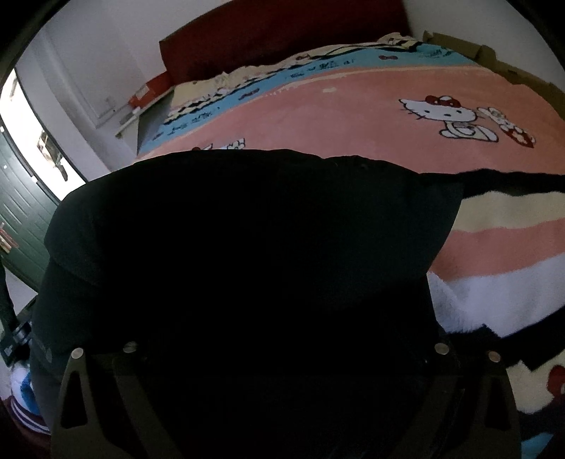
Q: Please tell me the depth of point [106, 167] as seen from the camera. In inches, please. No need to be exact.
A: 34 in
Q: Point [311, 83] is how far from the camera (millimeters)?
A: 502 mm
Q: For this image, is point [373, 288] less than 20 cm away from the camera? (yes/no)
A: yes
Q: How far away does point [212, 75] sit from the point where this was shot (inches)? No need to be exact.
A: 37 in
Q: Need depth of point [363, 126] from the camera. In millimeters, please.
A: 299 mm
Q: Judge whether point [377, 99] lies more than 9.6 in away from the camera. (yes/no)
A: yes
